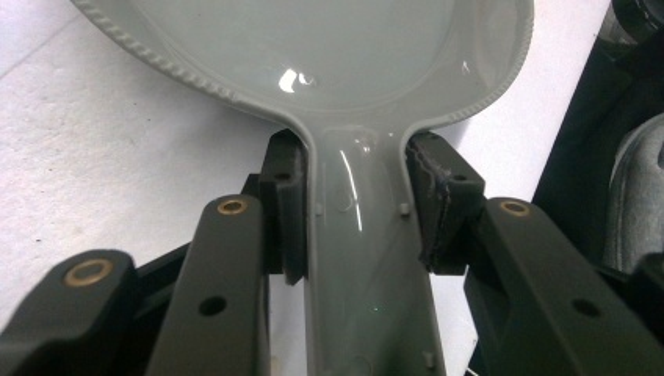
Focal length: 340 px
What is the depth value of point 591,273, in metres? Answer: I'd estimate 0.060 m.
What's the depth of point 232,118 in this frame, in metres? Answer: Approximately 0.132 m.
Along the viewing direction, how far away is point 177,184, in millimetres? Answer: Looks like 120 mm.
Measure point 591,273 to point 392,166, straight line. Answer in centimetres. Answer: I'd say 5.3 cm.
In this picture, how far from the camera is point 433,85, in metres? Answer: Roughly 0.139 m.
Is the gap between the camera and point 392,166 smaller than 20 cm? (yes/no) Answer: Yes.
